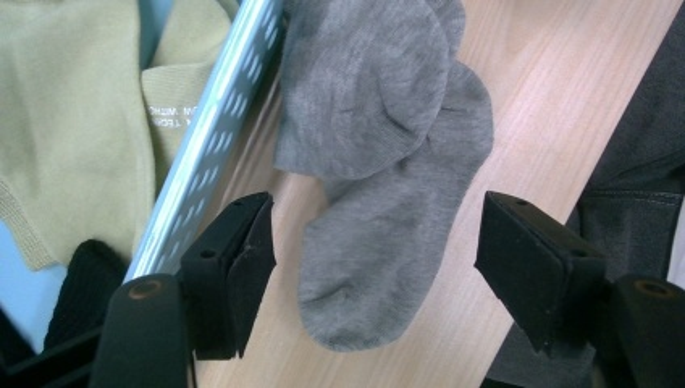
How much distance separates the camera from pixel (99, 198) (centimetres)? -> About 15.1 centimetres.
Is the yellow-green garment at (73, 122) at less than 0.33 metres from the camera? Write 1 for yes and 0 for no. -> 1
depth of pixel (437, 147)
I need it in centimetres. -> About 16.5 centimetres.
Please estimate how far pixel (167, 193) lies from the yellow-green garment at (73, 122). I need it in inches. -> About 3.7 inches.
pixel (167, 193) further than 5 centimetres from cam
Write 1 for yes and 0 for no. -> 1
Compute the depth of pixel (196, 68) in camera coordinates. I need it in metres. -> About 0.122 metres.
